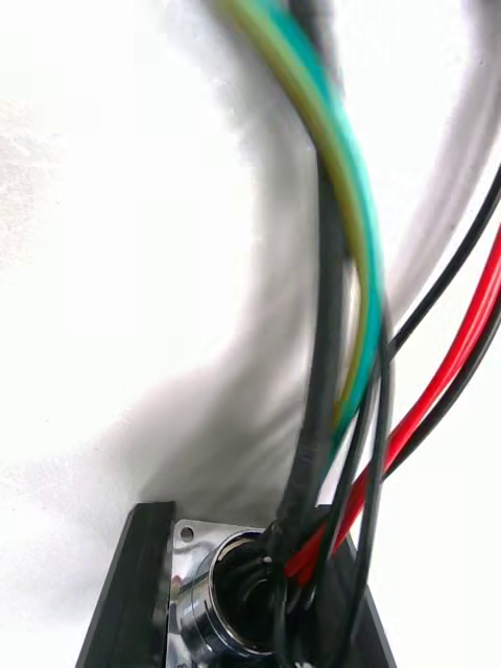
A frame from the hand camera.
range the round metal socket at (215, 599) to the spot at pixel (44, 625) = 5.7 centimetres
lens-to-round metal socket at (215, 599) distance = 8.0 centimetres
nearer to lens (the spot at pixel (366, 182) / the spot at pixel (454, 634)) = The spot at pixel (366, 182)
